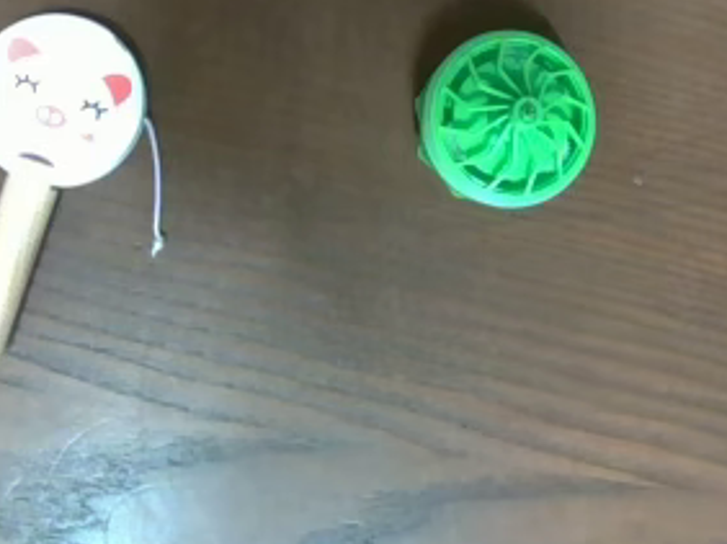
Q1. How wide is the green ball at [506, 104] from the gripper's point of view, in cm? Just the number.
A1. 5.1

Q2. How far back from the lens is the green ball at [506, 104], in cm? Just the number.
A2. 24.0

